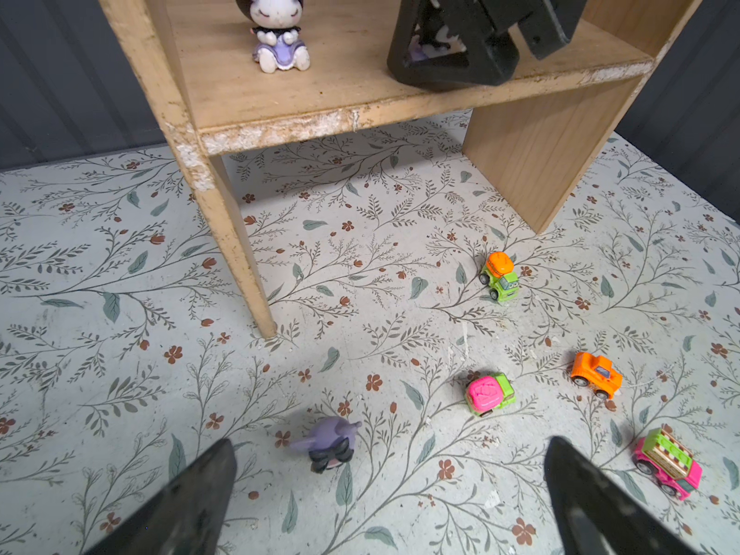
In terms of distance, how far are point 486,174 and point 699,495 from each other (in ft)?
1.403

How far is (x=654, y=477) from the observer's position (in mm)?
274

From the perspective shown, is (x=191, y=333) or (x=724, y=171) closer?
(x=191, y=333)

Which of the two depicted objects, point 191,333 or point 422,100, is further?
point 191,333

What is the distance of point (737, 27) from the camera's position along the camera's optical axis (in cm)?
44.7

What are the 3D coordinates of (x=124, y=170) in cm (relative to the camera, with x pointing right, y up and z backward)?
(-33.8, 13.9, -45.4)

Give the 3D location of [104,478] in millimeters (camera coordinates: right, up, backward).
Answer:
(-209, -149, -261)

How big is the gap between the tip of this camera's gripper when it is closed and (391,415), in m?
0.214

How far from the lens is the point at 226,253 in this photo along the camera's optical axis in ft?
0.730

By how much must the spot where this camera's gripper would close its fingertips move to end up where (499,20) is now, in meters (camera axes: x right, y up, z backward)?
(0.051, 0.155, -0.037)

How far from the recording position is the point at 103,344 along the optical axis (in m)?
0.320

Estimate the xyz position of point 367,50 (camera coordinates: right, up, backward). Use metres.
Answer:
(-0.001, 0.152, -0.224)

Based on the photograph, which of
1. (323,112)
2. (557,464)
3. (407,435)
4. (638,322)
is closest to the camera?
(557,464)

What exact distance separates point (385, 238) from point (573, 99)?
26.1cm

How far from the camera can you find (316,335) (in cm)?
33.6

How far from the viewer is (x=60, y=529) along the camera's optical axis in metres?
0.244

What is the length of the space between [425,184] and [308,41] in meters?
0.288

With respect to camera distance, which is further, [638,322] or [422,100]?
[638,322]

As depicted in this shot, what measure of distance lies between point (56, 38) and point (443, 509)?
641 mm

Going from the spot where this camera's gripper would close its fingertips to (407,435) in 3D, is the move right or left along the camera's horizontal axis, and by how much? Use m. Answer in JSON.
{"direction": "right", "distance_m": 0.030}

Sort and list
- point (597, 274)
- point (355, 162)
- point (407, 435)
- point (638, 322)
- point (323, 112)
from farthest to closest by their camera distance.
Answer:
point (355, 162) > point (597, 274) > point (638, 322) > point (407, 435) > point (323, 112)

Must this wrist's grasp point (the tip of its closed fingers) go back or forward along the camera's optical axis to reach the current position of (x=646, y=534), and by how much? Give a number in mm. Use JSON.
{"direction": "back", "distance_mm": 37}

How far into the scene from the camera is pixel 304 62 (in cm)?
19.5

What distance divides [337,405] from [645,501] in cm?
29.0

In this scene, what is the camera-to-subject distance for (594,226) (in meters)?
0.451

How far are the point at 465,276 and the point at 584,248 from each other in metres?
0.194

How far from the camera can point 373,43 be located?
0.758ft
